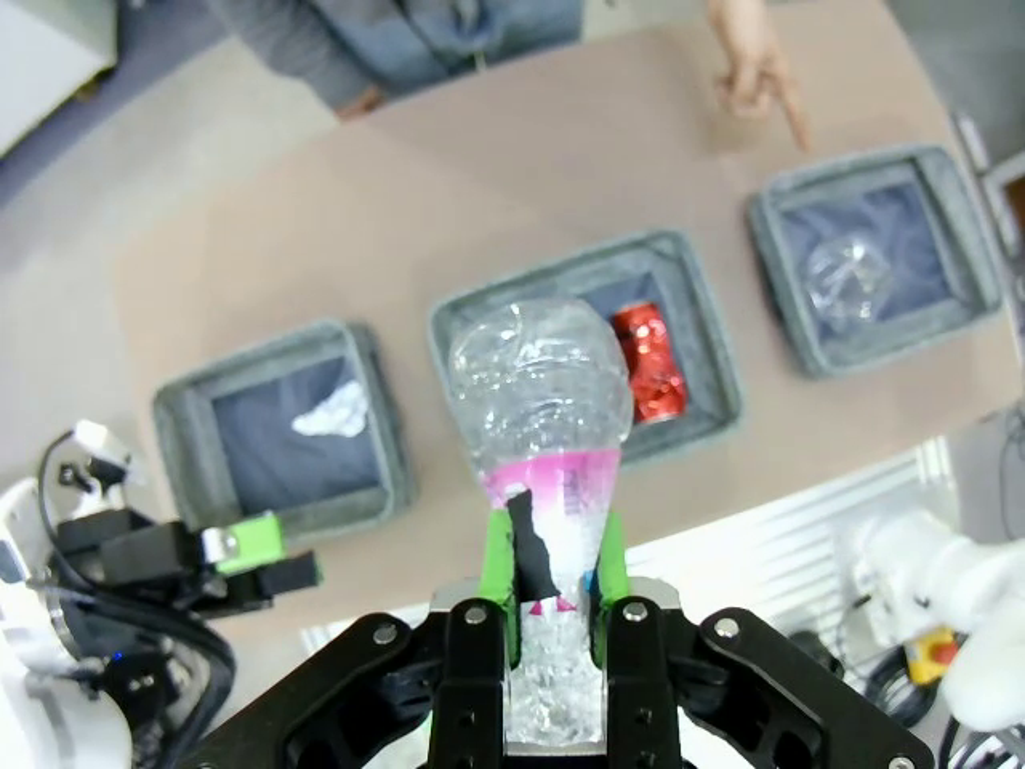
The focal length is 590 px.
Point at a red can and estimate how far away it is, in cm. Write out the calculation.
Pixel: (657, 380)
Opposite edges: (637, 305), (663, 418)
Size in the image = sqrt((663 - 637)^2 + (418 - 305)^2) = 116 px
Actual size ≈ 11.9 cm
Depth = focal length * actual size / size in the image = 590 * 11.9 / 116 = 60.5 cm
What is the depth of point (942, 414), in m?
0.600
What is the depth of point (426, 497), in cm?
67.8
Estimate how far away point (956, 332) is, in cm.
52.3
